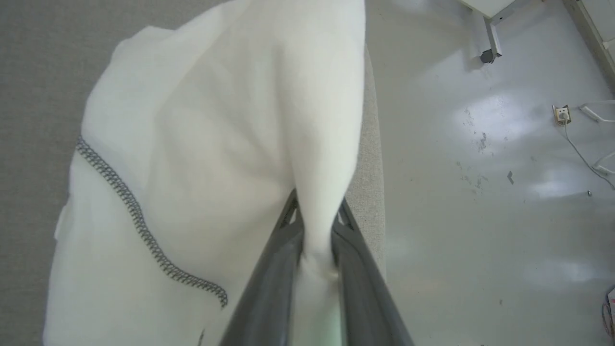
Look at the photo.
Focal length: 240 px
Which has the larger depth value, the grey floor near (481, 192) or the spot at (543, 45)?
the spot at (543, 45)
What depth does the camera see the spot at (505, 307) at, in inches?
32 inches
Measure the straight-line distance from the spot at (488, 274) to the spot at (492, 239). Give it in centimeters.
13 centimeters
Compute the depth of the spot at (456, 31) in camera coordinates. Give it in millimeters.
1018 millimeters
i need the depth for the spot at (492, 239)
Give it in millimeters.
847 millimeters
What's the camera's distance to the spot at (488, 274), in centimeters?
80 centimeters
